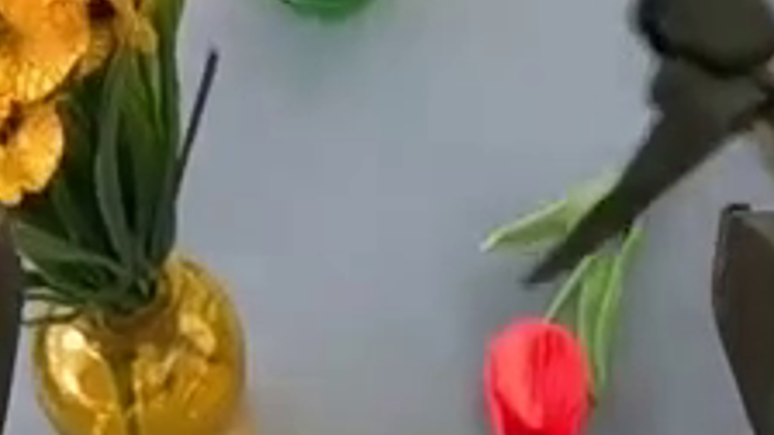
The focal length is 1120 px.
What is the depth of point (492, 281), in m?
0.44
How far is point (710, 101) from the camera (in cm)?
30.6
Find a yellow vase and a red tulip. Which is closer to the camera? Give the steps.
Yellow vase: pixel (136, 374), depth ≈ 31.2 cm
Red tulip: pixel (533, 357), depth ≈ 38.6 cm
Compare the depths: 31.2 < 38.6
Closer: yellow vase
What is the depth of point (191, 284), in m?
0.33
